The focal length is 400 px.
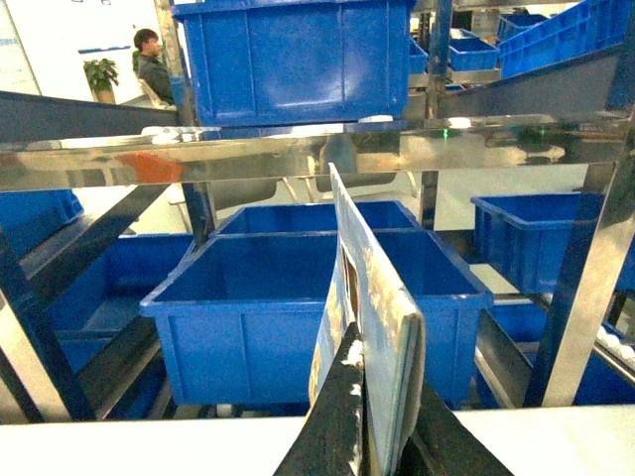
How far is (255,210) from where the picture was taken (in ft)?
3.769

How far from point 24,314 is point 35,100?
0.941ft

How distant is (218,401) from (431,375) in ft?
1.000

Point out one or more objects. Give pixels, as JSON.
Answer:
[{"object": "flower gift bag", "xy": [368, 327]}]

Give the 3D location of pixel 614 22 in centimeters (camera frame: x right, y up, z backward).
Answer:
(40.9, 32.1, -56.5)

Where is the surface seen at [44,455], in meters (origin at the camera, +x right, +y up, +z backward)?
(-0.330, -0.245, -0.466)

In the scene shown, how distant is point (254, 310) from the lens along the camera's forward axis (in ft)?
1.701

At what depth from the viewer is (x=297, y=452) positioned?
0.062 meters

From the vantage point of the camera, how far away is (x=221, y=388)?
57.0cm

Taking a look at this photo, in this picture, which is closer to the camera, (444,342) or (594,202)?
(594,202)

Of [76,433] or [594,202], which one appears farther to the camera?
[76,433]

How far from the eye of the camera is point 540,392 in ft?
1.597

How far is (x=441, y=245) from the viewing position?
0.718 metres

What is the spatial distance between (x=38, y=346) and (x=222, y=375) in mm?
225

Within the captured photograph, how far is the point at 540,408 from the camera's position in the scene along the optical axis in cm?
49.0

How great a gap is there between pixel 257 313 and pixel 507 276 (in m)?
0.680

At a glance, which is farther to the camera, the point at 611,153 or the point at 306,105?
the point at 306,105

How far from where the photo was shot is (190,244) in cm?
132.6
